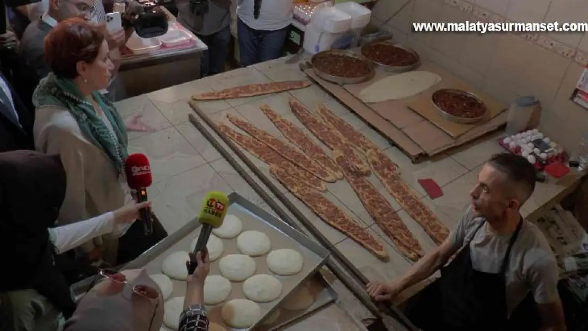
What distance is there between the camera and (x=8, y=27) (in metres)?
3.10

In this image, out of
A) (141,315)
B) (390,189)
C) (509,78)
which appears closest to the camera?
(141,315)

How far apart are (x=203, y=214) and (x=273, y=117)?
1700mm

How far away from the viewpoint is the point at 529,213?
2.59 meters

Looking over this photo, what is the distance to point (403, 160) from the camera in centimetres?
292

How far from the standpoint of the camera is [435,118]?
314 cm

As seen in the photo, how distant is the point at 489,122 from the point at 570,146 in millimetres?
565

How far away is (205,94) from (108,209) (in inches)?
56.4

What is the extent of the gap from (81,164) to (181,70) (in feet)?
6.26

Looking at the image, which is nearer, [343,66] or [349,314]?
[349,314]

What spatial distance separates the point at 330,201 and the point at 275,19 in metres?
1.95

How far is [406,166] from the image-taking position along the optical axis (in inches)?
113

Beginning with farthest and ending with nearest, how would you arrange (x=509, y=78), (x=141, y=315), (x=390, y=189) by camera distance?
(x=509, y=78)
(x=390, y=189)
(x=141, y=315)

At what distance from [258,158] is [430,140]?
1.19 metres

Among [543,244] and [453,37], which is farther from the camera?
[453,37]

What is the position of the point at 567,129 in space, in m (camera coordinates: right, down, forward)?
(1.94, -0.26, 3.08)

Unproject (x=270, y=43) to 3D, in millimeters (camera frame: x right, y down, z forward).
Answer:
(-209, -1104, 3934)

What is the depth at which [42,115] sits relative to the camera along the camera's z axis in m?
1.77

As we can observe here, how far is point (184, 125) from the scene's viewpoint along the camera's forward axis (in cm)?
299

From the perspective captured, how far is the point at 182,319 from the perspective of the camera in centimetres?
144

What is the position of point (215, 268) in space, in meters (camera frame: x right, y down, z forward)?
(-0.37, 0.48, 2.03)

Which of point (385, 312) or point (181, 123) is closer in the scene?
point (385, 312)

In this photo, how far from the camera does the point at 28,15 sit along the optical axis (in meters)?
2.86
